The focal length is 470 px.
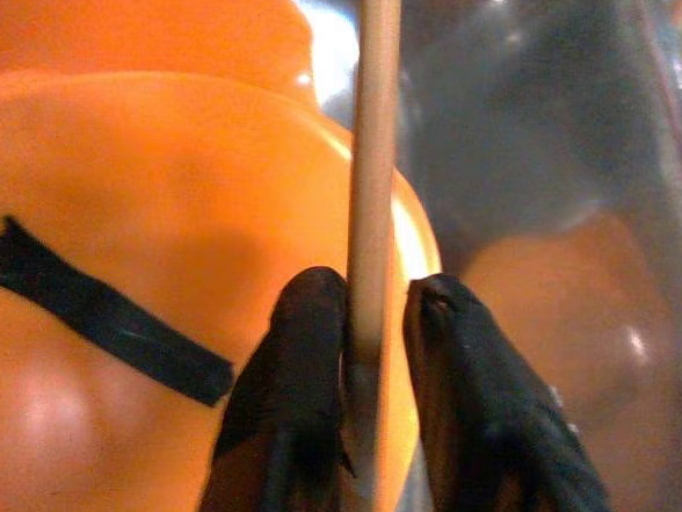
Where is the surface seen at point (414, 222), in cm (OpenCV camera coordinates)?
(3.7, -1.7, 24.1)

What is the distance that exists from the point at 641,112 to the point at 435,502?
0.719ft

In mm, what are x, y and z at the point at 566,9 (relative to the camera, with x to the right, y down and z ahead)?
(114, -124, 236)

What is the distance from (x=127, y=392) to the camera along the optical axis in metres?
0.152

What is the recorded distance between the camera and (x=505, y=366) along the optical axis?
67 millimetres

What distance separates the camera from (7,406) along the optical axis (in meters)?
0.128

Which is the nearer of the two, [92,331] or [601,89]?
[92,331]

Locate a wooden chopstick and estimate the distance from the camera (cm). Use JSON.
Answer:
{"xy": [376, 150], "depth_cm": 8.5}

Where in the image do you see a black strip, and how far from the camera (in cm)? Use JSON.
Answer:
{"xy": [102, 325], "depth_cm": 15.0}

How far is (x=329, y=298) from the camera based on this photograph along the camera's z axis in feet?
0.275

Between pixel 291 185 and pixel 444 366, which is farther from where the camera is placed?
pixel 291 185

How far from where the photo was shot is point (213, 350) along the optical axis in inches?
6.77

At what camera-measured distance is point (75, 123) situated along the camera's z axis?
0.143 m

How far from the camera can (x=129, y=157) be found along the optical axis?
15.5 centimetres

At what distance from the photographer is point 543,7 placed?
0.240m

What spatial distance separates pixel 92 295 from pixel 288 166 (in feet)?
0.286

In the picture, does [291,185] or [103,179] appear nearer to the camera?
[103,179]

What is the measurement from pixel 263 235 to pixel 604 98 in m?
0.178

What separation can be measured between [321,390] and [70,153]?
0.123m
